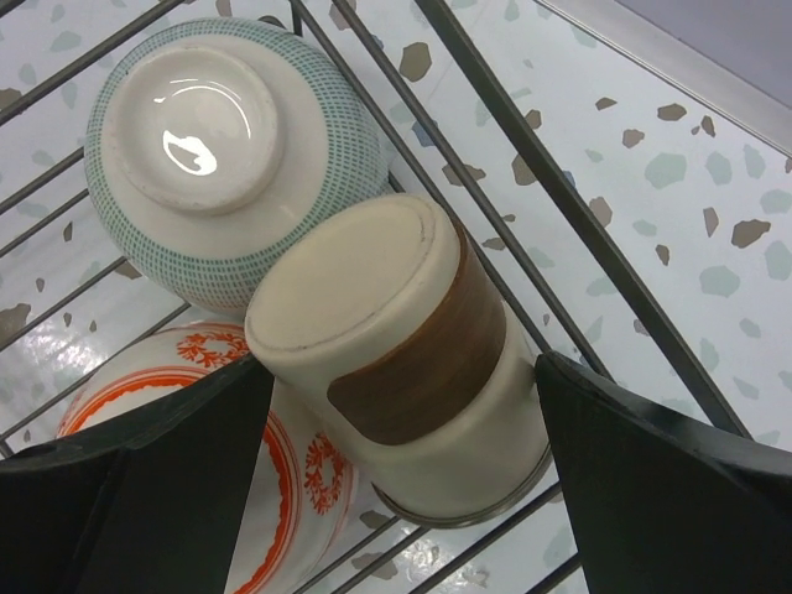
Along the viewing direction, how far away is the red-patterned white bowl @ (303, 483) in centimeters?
15.9

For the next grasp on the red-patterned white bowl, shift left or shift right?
left

